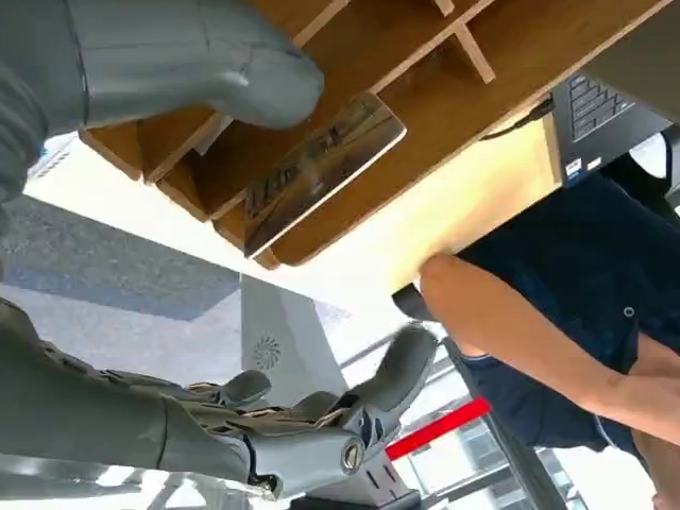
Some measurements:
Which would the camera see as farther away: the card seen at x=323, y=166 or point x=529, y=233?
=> point x=529, y=233
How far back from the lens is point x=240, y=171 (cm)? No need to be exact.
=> 16
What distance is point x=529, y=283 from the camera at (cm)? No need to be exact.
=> 67
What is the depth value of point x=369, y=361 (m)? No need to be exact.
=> 3.70
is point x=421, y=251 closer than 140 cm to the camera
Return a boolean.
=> true
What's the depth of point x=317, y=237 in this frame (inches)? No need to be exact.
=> 7
